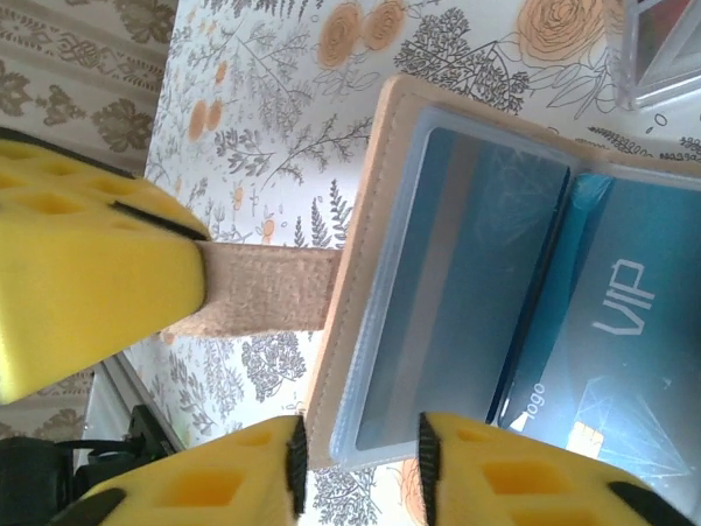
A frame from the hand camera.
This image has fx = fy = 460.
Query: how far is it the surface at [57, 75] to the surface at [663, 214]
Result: 63.6 centimetres.
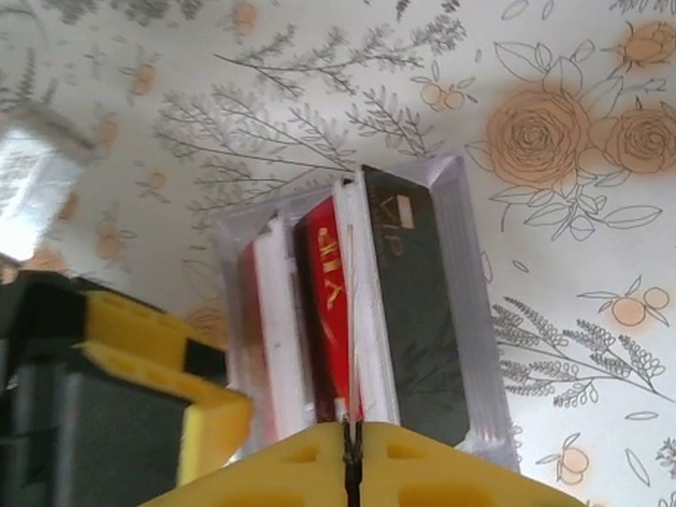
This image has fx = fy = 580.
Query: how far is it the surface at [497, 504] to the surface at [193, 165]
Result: 24.5 centimetres.
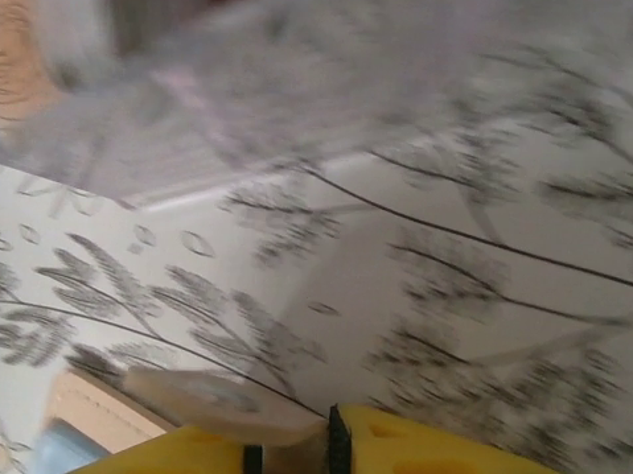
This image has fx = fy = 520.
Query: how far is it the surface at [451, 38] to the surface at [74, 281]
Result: 9.4 centimetres.
